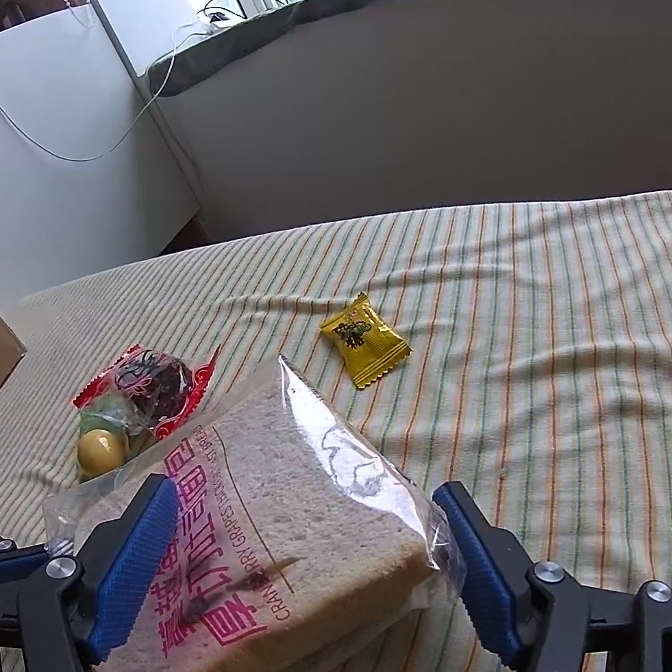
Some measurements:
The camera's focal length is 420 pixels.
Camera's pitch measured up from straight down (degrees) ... 50
